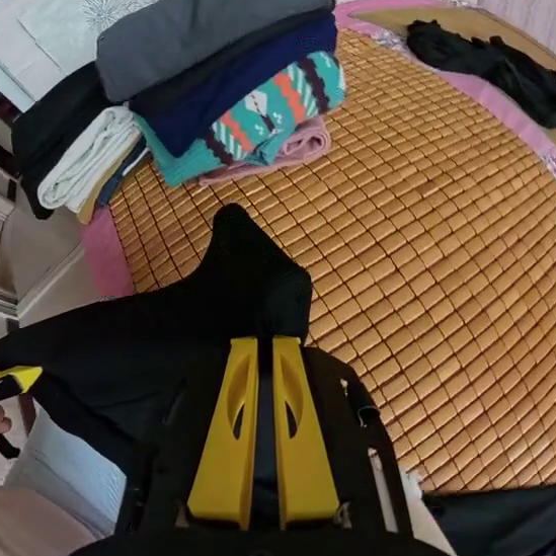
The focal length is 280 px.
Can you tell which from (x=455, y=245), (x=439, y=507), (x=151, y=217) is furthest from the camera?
(x=151, y=217)

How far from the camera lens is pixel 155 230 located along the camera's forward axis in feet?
1.404

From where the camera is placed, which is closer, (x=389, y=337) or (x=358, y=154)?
(x=389, y=337)

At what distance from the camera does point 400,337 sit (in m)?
0.299

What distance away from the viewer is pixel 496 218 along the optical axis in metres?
0.337

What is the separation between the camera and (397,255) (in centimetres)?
33.4

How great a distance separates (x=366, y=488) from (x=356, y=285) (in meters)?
0.288

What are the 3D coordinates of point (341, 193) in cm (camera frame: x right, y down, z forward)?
(8.6, -11.5, 37.8)

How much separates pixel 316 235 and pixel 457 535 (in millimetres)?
398

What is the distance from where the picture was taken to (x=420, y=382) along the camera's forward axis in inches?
10.91

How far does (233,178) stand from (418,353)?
1.162ft

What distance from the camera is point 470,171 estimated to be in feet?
1.217

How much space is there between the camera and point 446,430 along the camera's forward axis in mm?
252

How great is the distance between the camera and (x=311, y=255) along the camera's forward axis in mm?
354

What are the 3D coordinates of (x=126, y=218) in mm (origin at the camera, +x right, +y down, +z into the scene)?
(-260, -113, 453)

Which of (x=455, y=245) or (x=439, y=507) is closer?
(x=439, y=507)

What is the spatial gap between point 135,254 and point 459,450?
0.518 metres

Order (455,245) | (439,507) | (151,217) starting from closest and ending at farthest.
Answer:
(439,507), (455,245), (151,217)

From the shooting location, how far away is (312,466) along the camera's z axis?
0.059 meters

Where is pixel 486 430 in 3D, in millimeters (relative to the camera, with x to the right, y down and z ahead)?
(246, 161, 243)

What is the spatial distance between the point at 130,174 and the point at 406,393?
0.570 metres

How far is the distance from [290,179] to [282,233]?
8.8 centimetres

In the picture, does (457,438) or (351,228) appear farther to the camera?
(351,228)
